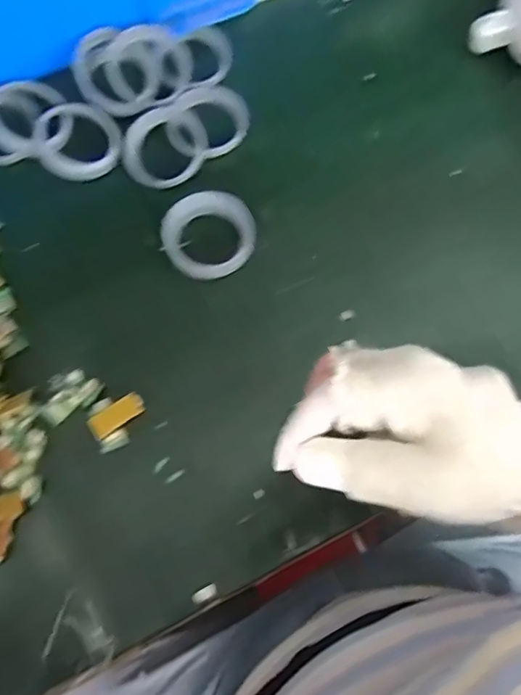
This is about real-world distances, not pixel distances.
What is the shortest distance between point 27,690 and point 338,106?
0.466 meters

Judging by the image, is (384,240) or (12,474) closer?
(12,474)

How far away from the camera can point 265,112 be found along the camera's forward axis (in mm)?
449

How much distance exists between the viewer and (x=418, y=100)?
43.9 cm

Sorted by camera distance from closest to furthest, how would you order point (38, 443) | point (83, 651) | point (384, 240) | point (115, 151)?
point (83, 651)
point (38, 443)
point (115, 151)
point (384, 240)

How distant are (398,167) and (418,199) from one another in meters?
0.031

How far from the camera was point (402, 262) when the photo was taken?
17.98 inches

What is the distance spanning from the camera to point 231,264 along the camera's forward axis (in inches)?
15.19

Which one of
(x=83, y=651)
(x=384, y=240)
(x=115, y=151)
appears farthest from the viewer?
(x=384, y=240)

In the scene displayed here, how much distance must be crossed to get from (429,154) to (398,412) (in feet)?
0.915

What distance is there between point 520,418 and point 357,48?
351 mm

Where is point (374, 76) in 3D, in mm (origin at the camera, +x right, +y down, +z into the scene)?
(95, -225, 446)

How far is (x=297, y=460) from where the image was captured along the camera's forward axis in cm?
25.6

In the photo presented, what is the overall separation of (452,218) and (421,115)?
0.283 ft

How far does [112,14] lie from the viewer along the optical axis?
1.458 ft

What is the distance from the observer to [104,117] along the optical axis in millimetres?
419

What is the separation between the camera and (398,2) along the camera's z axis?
0.466 meters

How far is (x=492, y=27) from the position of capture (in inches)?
16.79

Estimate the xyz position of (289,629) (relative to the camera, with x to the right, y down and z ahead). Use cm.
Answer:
(2.3, 22.3, 42.5)

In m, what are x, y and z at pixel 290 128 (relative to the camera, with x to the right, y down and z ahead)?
(0.025, -0.182, 0.446)

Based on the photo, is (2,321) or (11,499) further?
(2,321)

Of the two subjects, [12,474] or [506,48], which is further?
[506,48]

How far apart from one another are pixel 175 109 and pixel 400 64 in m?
0.193
